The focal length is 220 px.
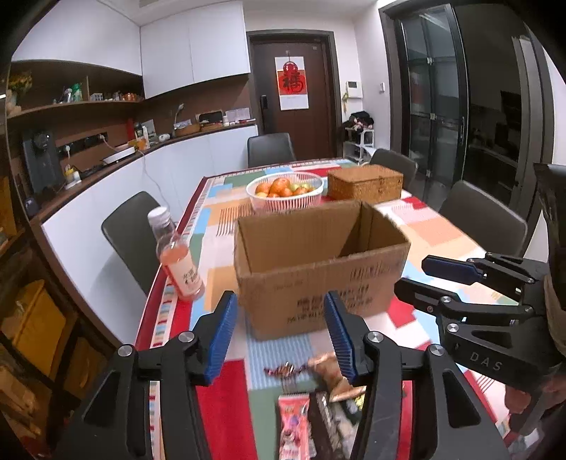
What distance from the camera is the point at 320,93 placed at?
2.102 meters

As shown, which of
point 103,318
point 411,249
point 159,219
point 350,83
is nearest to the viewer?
point 159,219

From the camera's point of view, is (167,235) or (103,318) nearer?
(167,235)

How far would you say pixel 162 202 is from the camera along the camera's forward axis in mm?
1600

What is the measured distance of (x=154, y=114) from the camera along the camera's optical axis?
173.6 cm

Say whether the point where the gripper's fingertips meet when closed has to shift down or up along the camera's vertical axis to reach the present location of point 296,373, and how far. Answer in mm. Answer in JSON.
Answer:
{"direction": "down", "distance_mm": 157}

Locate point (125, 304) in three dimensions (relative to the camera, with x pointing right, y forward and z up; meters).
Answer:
(-0.818, 0.900, -0.338)

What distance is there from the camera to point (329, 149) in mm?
2501

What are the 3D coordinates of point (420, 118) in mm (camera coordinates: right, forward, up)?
(1214, 1381, 1064)

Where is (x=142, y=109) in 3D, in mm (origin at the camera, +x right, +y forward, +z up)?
(-1474, 1661, 1402)

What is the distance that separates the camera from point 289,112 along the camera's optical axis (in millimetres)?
2183

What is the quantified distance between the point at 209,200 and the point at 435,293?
2.909ft

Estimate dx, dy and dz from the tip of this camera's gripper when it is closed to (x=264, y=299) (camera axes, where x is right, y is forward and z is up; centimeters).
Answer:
(-2.0, 13.2, -3.8)

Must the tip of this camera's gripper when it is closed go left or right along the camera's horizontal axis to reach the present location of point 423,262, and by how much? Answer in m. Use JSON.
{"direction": "right", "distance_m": 0.129}

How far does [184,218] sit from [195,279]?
43.3 centimetres

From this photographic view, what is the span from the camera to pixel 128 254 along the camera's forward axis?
0.665m

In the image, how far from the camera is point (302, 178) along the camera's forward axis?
79.7 cm

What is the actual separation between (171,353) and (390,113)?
7.511 ft

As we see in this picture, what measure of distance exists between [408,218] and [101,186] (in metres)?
1.356

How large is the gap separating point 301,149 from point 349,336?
8.679ft

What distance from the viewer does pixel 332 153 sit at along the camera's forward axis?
2489 mm

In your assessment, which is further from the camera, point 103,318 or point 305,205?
point 103,318

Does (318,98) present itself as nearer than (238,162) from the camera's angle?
No

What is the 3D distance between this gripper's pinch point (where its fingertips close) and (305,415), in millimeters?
193

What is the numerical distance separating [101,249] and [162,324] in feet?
2.510

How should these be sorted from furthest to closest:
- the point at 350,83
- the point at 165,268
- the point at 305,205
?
1. the point at 350,83
2. the point at 305,205
3. the point at 165,268

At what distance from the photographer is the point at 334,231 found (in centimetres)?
39.9
